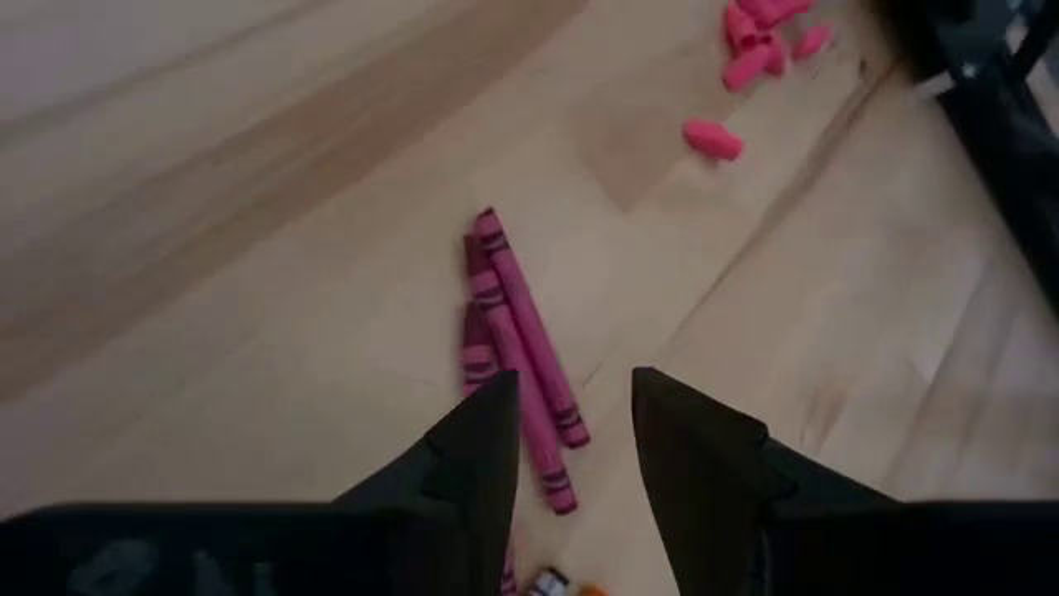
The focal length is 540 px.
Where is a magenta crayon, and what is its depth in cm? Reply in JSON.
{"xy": [490, 234], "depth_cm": 16.9}
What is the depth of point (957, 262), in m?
0.318
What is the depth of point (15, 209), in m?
0.119
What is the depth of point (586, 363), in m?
0.184
